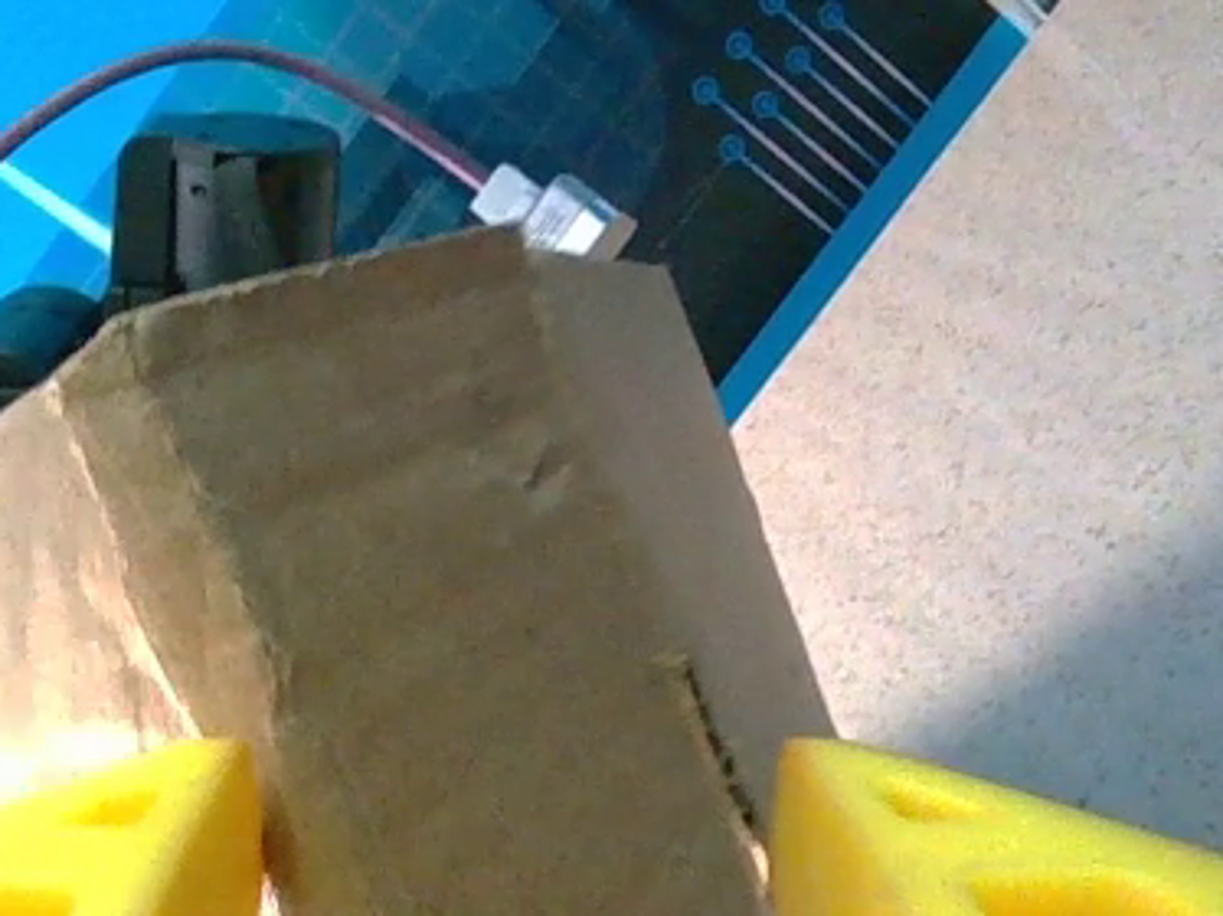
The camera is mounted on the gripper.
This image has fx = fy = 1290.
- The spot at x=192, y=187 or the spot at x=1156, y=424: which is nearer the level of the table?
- the spot at x=1156, y=424
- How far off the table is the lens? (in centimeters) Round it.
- 36 cm
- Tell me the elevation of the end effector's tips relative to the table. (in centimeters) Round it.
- 32 cm
